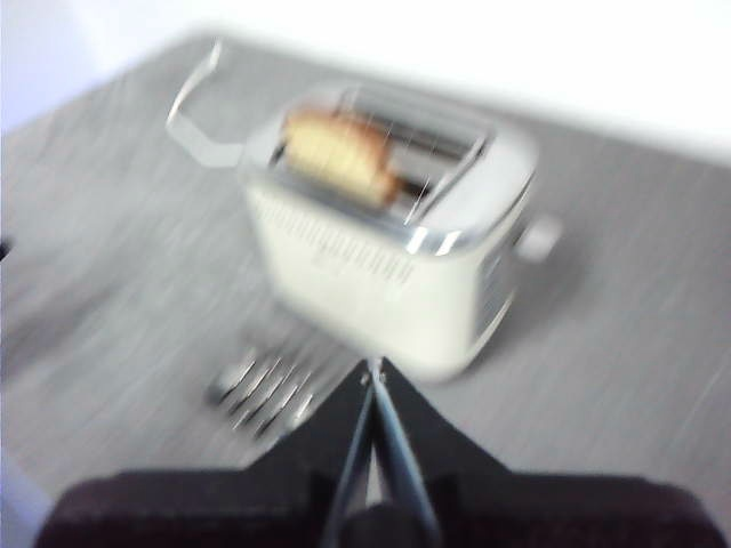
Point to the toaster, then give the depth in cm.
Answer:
(394,240), 38.5 cm

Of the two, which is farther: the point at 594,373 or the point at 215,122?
the point at 215,122

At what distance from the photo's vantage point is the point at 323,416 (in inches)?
3.81

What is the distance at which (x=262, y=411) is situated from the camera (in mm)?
491

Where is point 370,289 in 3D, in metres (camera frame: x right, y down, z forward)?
(-0.004, 0.015, 0.442)

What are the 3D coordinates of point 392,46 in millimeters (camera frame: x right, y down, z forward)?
(30, -391, 893)

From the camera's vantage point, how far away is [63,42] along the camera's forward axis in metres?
1.34

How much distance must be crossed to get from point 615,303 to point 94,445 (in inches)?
21.12

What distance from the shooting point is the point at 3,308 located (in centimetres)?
61.0

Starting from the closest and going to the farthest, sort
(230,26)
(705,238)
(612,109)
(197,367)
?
(197,367)
(705,238)
(612,109)
(230,26)

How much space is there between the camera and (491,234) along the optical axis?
0.39m

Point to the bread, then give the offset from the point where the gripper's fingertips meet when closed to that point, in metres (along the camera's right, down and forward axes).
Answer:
[337,154], offset (-0.030, -0.123, 0.285)

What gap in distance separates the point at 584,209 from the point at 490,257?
0.31m

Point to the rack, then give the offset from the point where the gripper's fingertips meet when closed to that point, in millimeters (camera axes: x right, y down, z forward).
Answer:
(264, 389), offset (-109, 86, 384)

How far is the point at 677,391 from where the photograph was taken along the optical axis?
0.47 meters

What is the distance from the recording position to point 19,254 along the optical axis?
26.65 inches

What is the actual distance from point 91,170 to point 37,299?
0.867 ft

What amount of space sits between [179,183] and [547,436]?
0.60 metres

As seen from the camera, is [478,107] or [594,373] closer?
[594,373]

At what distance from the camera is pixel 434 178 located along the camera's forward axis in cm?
42.3
